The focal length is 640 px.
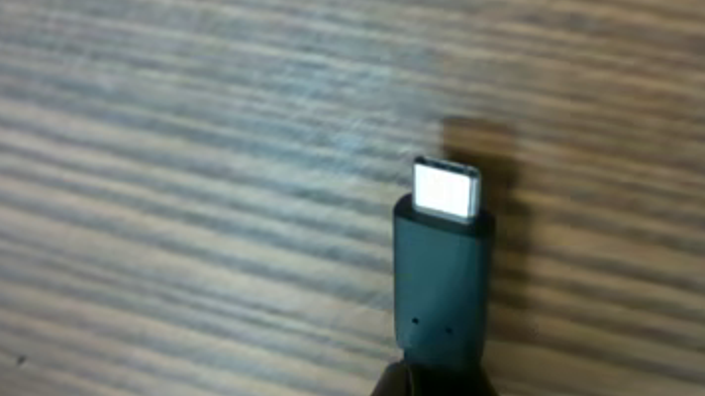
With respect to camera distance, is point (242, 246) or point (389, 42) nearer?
point (389, 42)

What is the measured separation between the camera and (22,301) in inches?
5.23

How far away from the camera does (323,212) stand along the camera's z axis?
0.091 metres

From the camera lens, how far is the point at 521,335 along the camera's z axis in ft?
0.299

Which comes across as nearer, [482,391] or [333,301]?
[482,391]

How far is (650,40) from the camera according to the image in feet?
0.199

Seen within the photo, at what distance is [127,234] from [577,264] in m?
0.071

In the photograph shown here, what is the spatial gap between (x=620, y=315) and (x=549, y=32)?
0.041 metres

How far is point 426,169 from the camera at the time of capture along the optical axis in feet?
0.252

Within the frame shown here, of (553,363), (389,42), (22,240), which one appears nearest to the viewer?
(389,42)

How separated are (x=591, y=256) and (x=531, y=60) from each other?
2.8 cm

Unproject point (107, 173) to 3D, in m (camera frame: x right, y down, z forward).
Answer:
(-0.036, -0.004, 0.102)

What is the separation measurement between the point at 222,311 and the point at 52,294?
3.7 cm

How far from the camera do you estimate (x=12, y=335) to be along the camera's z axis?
0.466ft

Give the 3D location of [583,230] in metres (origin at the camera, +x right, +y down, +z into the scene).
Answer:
(0.029, 0.004, 0.077)

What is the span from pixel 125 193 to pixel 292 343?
3.6cm

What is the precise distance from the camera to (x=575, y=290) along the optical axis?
0.083 m

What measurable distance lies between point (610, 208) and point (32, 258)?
0.100m

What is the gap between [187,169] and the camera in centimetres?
9.5

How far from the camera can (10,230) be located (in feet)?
0.393

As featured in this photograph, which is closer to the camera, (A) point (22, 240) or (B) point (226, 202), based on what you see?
(B) point (226, 202)

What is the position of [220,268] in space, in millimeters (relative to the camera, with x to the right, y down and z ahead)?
(-20, 11, 106)

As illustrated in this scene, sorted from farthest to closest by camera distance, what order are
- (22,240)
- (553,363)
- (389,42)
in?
1. (22,240)
2. (553,363)
3. (389,42)
